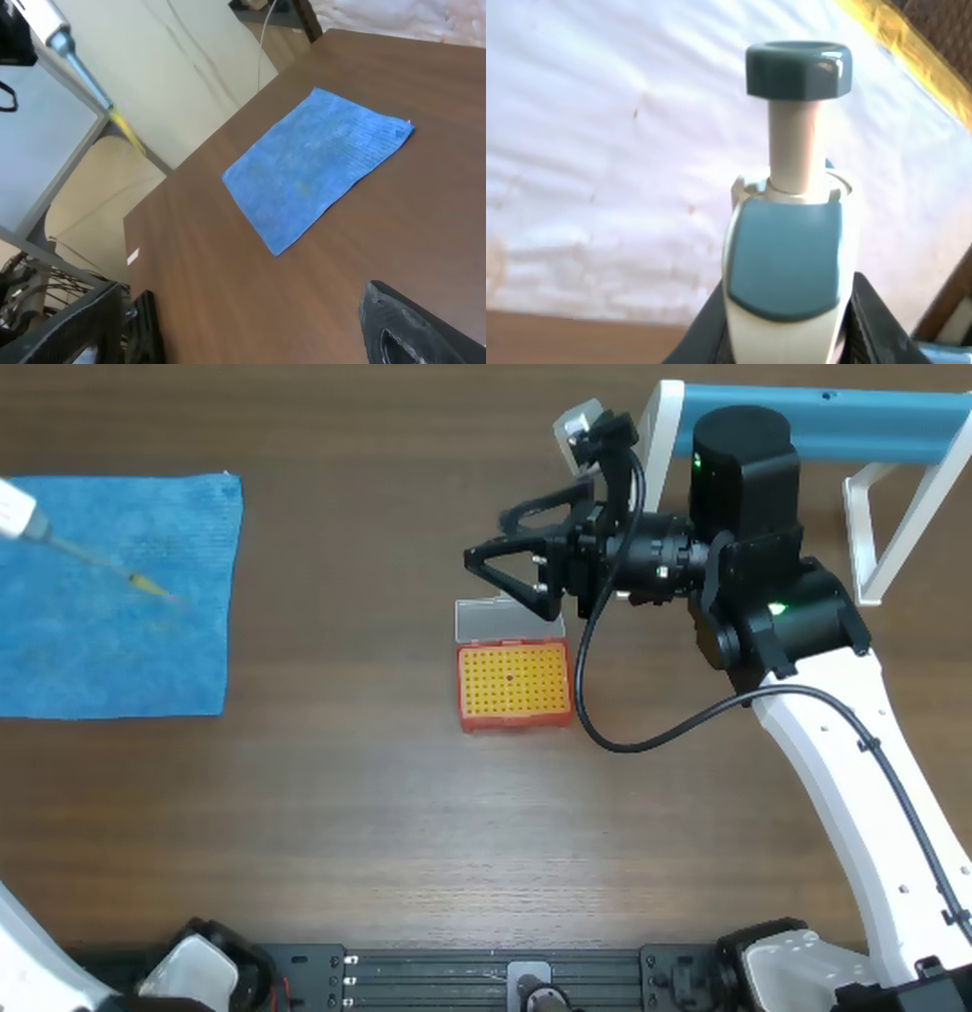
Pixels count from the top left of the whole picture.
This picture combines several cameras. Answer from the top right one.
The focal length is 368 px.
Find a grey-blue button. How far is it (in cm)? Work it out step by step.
Pixel: (798, 70)
Endpoints: (746, 71), (851, 71)
Apparent size = 851 - 746 = 105 px
Physical size ~ 2.0 cm
Distance from the camera = focal length * physical size / apparent size = 368 * 2.0 / 105 = 7.0 cm
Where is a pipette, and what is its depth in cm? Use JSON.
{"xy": [789, 239], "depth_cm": 6.9}
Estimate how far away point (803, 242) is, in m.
0.068
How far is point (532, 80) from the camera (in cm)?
45.7
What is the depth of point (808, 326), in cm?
6.4
